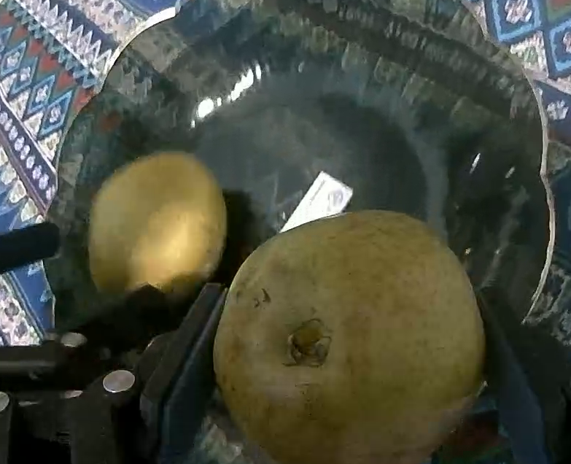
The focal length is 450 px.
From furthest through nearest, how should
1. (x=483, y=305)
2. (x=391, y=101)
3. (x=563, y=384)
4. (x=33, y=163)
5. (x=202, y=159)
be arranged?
(x=33, y=163), (x=202, y=159), (x=391, y=101), (x=483, y=305), (x=563, y=384)

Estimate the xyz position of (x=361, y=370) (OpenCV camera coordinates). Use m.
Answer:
(0.013, 0.024, 0.075)

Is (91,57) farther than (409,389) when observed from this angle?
Yes

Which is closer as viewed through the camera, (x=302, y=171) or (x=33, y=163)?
(x=302, y=171)

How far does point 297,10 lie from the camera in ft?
0.80

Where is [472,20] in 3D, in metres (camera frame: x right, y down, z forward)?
(0.077, -0.088, 0.161)

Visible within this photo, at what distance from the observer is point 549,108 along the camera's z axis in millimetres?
177

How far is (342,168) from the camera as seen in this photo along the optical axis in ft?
0.72

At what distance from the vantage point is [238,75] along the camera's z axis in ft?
0.82

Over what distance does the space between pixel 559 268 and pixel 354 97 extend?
132 mm

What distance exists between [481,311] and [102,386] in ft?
0.27

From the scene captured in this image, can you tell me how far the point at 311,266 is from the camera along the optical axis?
0.286ft

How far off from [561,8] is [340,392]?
21.6 centimetres

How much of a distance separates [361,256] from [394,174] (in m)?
0.13

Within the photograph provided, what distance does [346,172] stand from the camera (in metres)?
0.22

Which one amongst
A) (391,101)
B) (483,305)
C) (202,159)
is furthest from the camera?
(202,159)

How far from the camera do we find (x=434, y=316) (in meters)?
0.08

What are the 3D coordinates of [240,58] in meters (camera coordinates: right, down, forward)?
(-0.029, -0.102, 0.252)

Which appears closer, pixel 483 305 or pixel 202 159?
pixel 483 305

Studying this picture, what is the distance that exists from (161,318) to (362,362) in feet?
0.36

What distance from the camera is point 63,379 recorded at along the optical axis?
11.7 cm

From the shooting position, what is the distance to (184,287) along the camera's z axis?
0.20m

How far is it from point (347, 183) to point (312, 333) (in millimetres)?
144
